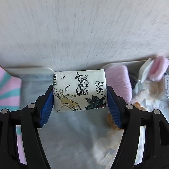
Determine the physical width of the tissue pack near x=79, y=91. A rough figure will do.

Maybe 62 millimeters.

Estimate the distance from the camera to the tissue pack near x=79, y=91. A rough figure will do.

It's roughly 109 millimeters from the lens.

